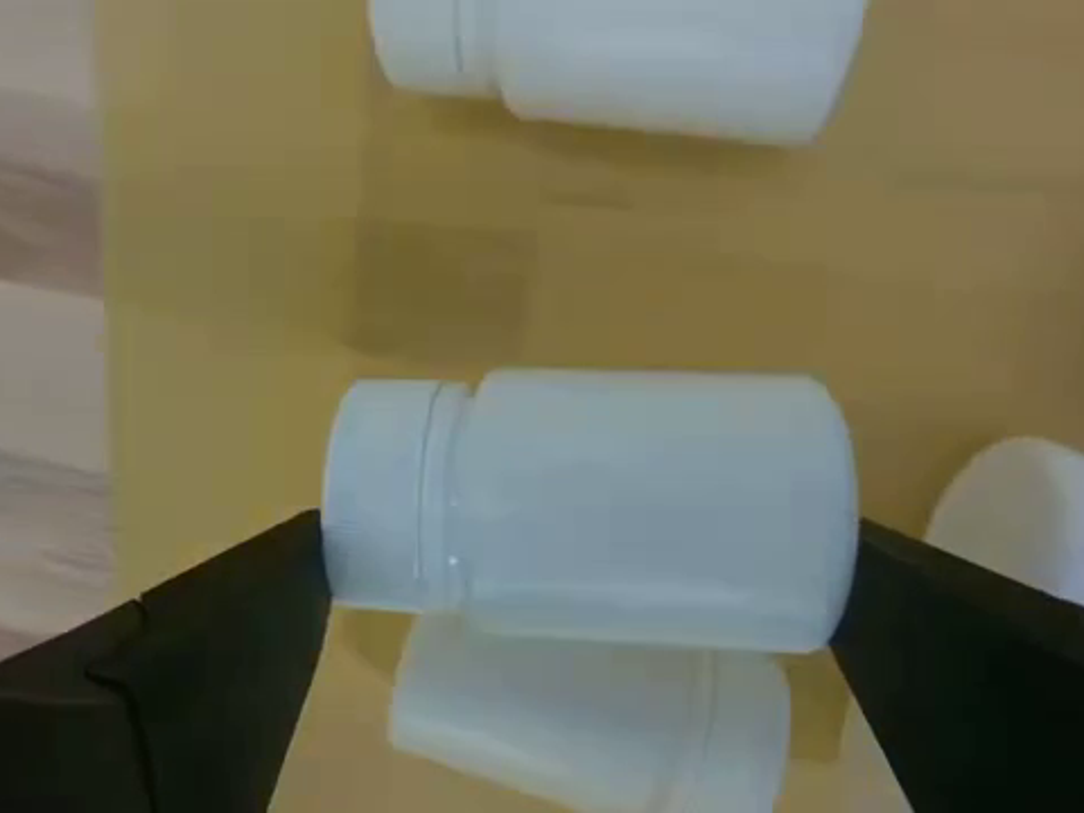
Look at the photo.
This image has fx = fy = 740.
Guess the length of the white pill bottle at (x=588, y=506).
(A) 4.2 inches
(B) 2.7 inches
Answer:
(B) 2.7 inches
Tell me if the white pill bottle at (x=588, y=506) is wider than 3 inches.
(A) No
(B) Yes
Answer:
(A) No
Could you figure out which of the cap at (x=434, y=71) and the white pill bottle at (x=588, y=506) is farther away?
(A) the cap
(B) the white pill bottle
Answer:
(A) the cap
